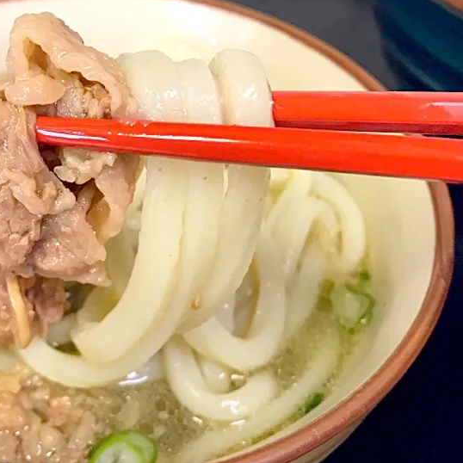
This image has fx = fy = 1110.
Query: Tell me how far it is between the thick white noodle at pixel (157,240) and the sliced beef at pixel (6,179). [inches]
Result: 1.6 in.
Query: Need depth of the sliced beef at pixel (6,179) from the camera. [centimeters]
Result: 24.0 cm.
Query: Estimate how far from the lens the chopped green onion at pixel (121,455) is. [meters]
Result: 0.272 m.
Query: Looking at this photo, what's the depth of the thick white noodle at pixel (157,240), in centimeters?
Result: 25.8 cm.
